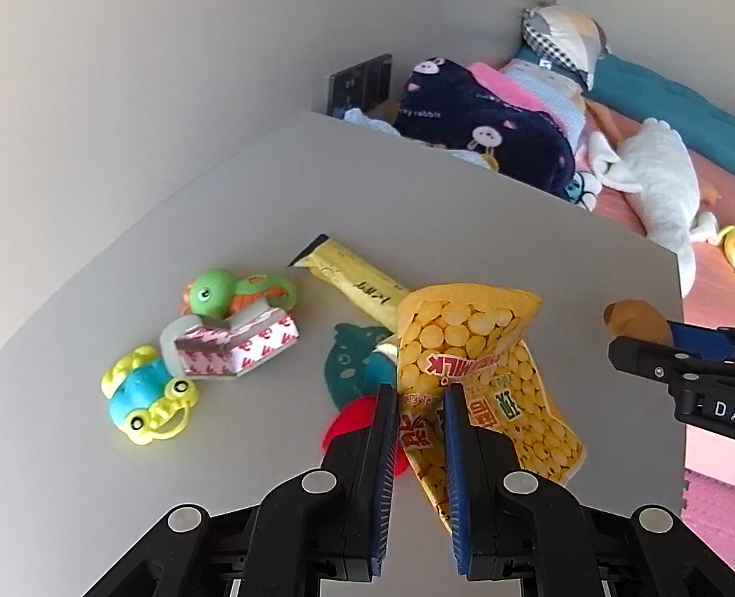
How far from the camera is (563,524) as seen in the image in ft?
0.199

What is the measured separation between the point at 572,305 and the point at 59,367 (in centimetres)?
40.7

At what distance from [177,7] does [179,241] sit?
0.204m

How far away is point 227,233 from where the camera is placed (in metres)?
0.358

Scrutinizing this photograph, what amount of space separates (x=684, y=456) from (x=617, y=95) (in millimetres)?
1801

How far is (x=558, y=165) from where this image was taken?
0.595 metres

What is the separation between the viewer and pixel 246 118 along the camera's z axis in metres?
0.437

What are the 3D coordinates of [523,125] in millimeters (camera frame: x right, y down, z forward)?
(236, -272, 605)

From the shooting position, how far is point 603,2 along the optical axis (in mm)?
1987

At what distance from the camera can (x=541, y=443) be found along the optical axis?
0.134 m

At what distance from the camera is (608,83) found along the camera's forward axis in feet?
4.894

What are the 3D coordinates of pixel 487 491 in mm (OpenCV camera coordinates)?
(22, 37, 75)

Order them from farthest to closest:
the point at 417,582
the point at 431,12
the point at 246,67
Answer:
the point at 431,12 > the point at 246,67 > the point at 417,582

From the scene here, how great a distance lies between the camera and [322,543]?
0.220 ft

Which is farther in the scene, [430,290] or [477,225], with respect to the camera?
[477,225]

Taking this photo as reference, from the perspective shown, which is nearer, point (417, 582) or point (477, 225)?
point (417, 582)

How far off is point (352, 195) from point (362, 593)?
335 mm

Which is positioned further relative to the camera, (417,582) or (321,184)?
(321,184)

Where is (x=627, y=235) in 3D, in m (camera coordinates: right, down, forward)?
(0.286, -0.072, 0.417)

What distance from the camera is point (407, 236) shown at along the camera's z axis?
1.226 ft

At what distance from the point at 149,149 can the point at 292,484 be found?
0.358 m

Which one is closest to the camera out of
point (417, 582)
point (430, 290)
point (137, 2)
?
point (430, 290)

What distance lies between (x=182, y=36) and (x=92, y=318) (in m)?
0.243
